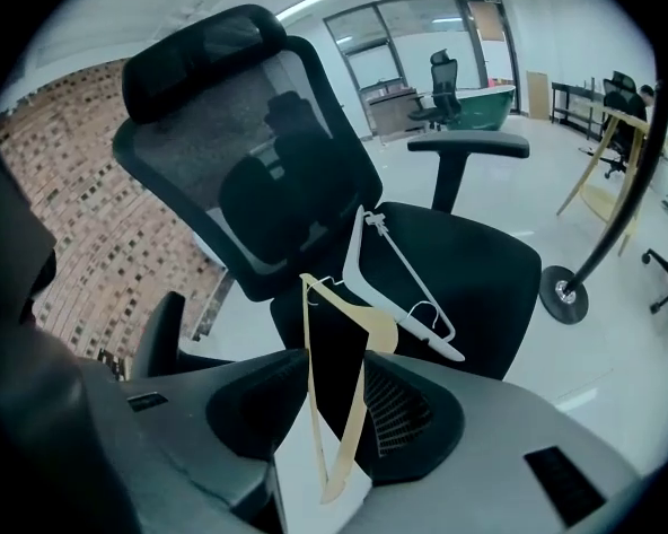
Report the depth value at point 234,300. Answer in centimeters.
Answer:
175.2cm
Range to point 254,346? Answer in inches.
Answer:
50.7in
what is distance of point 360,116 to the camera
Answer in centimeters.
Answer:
399.6cm
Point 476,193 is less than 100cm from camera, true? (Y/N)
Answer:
N
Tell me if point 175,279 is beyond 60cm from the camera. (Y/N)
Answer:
Y
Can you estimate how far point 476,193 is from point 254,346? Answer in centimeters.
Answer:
287.6cm
